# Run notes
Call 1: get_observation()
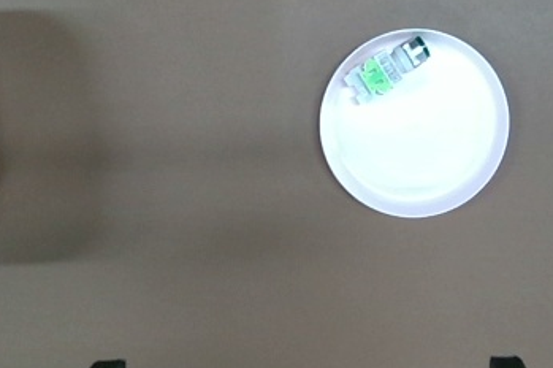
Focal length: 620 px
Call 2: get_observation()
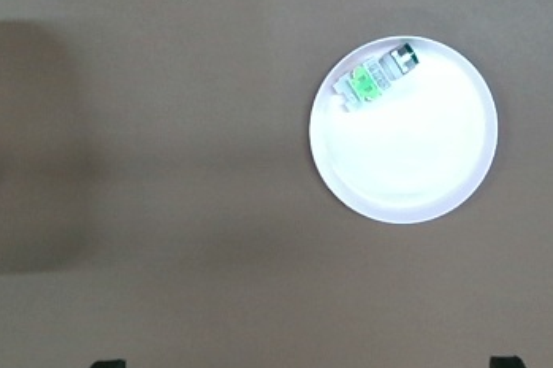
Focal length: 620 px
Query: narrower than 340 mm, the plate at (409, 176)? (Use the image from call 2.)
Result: yes
